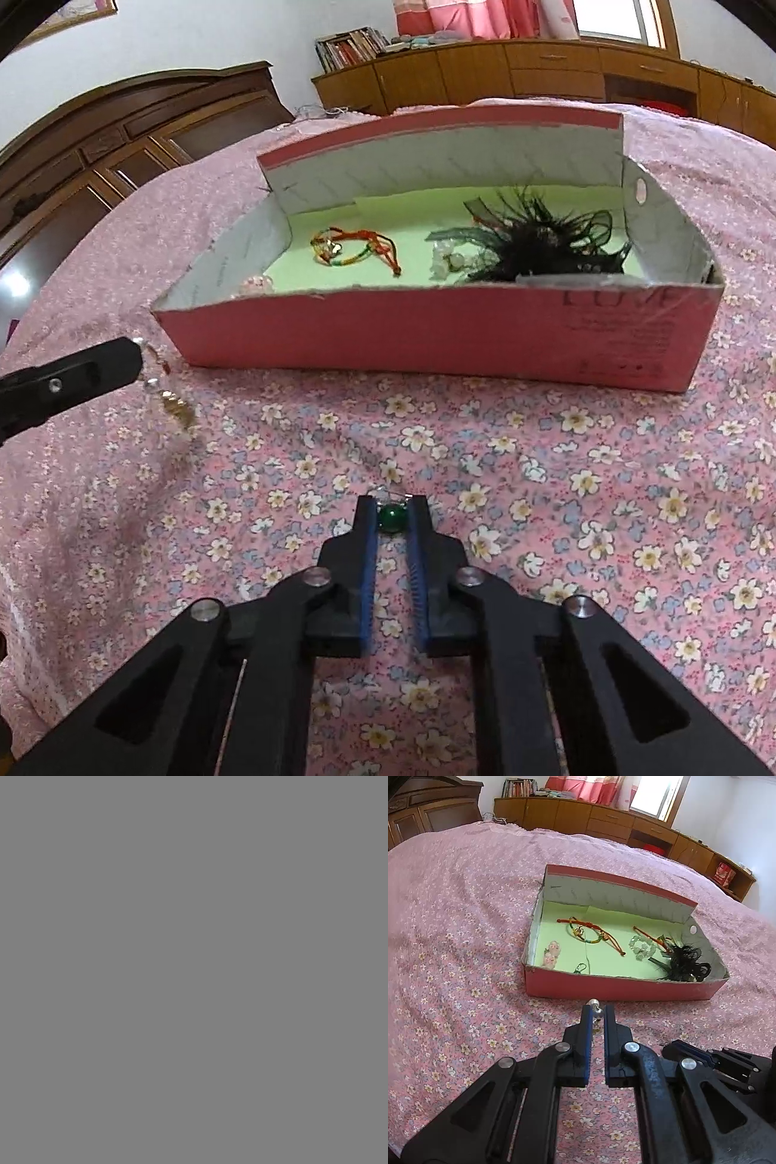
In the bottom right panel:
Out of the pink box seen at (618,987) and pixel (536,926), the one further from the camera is pixel (536,926).
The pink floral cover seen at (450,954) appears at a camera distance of 7.3 inches.
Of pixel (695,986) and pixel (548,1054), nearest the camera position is pixel (548,1054).
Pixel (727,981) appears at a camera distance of 10.2 inches.
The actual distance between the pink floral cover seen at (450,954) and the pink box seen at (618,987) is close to 7.9 inches.
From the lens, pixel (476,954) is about 7.6 inches away.
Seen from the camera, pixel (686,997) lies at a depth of 8.3 inches.
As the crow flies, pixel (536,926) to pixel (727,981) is 13.1 inches.
